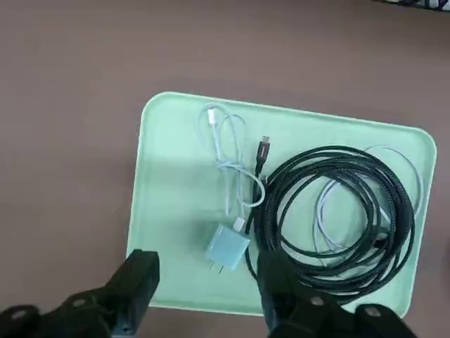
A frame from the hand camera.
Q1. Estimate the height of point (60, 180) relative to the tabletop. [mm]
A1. approx. 0 millimetres

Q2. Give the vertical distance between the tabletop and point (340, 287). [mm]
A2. approx. 18 millimetres

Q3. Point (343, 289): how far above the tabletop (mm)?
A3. approx. 18 millimetres

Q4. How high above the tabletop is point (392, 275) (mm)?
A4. approx. 19 millimetres

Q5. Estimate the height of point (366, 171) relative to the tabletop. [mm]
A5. approx. 20 millimetres

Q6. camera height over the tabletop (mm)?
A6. approx. 342 millimetres

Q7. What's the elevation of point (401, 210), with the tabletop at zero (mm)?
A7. approx. 25 millimetres

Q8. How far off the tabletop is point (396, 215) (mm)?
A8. approx. 21 millimetres

